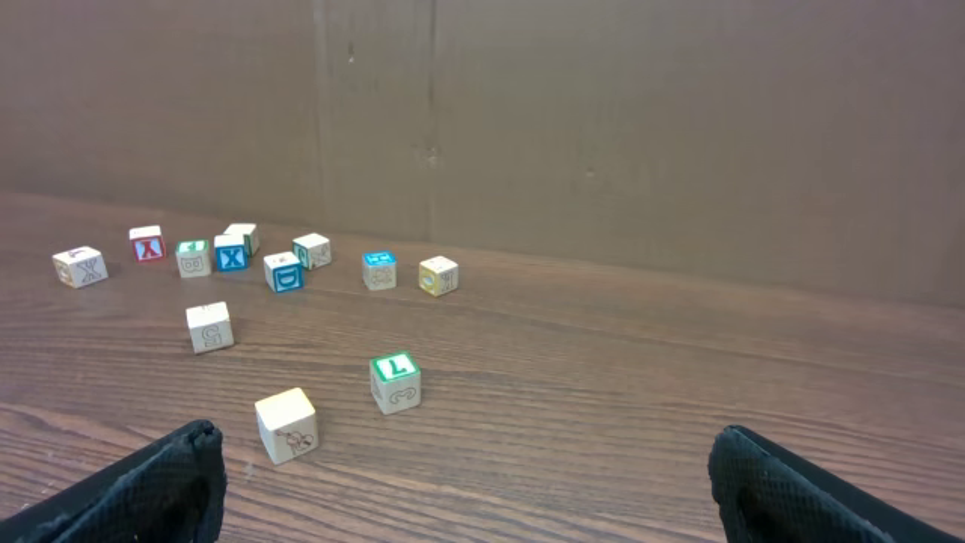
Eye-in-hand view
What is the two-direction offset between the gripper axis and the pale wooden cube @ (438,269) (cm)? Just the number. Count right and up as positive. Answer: [-4.5, -14.0]
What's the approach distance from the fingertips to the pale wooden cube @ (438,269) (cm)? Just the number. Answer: 39.1
